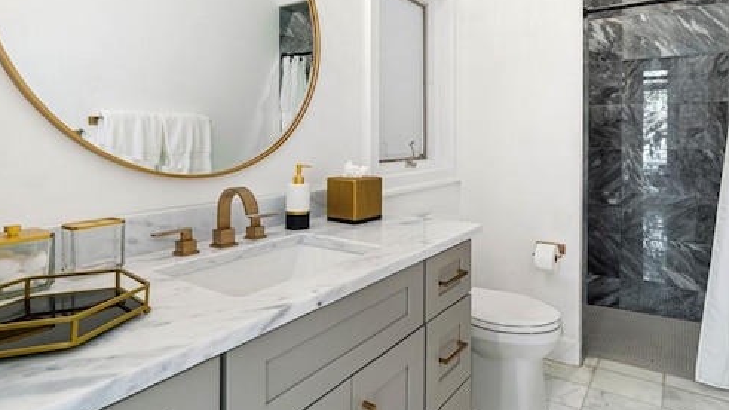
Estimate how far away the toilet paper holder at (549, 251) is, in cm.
236.9
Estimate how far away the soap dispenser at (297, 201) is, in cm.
149.8
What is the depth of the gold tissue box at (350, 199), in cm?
161.7
